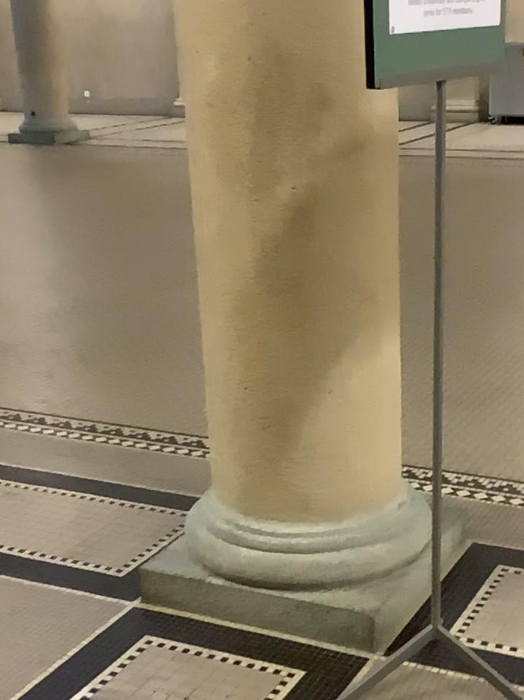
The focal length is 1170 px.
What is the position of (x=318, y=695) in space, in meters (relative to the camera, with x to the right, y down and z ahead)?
(0.13, 0.83, 2.75)

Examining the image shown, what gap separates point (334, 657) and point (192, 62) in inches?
58.8

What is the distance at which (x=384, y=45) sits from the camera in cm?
219

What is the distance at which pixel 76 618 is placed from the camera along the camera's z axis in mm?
3201

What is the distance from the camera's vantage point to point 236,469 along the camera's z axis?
314cm

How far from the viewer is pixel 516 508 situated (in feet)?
12.3

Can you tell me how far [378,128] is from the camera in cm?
288

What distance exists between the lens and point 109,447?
4403mm

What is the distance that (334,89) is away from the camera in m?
2.78

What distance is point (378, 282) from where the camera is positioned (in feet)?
9.81

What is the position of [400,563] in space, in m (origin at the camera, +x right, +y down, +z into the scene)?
(0.38, 0.58, 3.13)

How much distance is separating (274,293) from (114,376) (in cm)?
227

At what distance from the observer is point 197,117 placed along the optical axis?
2.87m

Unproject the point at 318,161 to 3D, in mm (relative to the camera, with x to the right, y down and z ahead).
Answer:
(137, -449, 2831)
